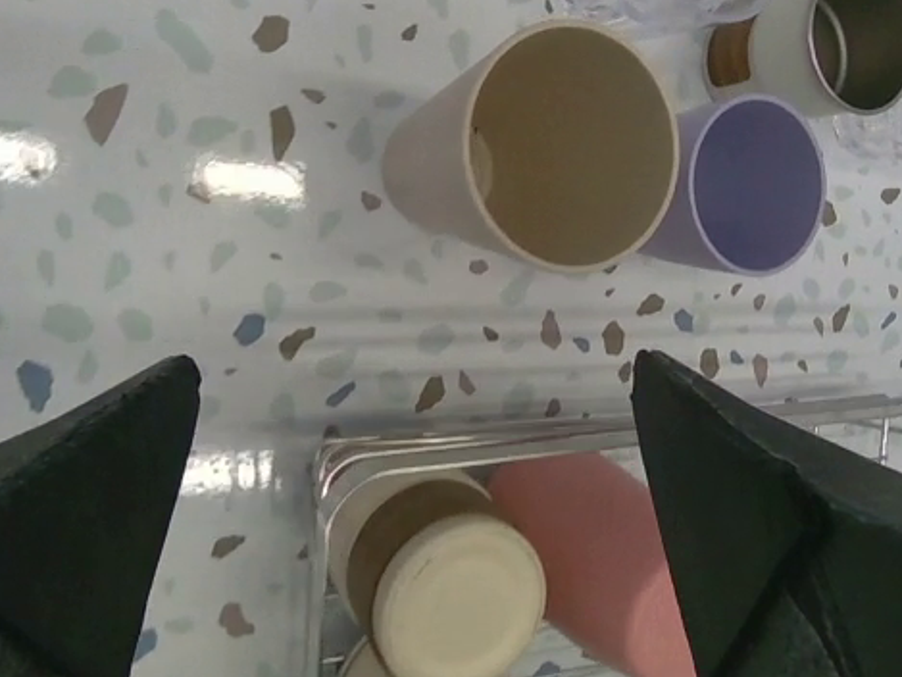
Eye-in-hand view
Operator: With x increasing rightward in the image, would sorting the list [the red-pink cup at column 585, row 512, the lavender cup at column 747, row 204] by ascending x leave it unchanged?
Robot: Yes.
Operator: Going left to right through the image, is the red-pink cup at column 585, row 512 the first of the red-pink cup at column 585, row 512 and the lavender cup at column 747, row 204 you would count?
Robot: Yes.
